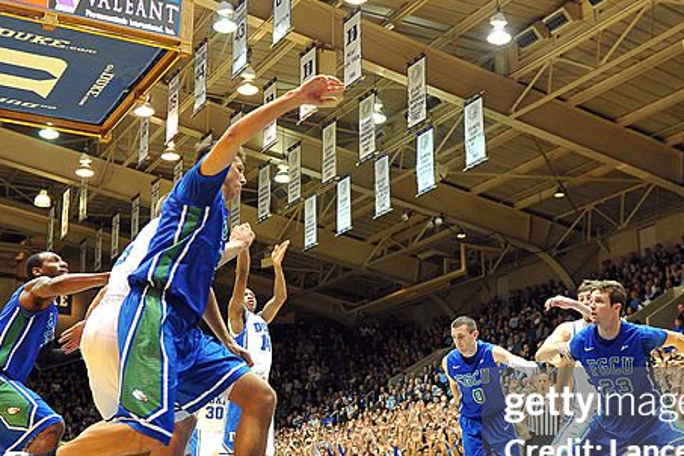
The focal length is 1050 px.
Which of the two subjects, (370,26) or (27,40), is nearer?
(27,40)

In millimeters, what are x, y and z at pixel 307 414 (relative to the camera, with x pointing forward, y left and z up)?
(27129, 897, -4826)

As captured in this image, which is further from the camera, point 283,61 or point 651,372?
point 283,61

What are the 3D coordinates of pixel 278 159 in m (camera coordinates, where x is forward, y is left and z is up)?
(20.86, 1.25, 1.35)

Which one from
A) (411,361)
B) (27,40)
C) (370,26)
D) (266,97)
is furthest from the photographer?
(411,361)

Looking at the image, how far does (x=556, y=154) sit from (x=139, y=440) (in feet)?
62.3

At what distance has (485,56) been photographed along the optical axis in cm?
1817

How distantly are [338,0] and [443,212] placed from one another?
28.7ft

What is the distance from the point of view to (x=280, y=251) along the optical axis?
548 cm

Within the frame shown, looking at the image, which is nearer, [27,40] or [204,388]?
[204,388]

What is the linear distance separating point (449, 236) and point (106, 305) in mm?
23506

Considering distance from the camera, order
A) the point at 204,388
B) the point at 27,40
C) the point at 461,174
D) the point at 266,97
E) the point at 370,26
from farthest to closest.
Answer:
the point at 461,174, the point at 266,97, the point at 370,26, the point at 27,40, the point at 204,388

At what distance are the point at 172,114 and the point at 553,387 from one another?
966cm

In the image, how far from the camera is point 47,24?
6949mm

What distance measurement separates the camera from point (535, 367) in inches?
297

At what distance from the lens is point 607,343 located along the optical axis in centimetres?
595

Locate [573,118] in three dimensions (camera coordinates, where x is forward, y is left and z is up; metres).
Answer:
(18.74, -4.09, 1.93)

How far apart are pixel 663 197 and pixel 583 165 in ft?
8.81

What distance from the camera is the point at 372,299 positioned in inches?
1325

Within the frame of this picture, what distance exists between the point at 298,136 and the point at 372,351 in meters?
13.2

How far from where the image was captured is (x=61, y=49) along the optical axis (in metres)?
7.21

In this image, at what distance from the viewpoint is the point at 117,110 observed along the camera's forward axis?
26.0 ft

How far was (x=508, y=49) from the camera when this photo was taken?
1786cm
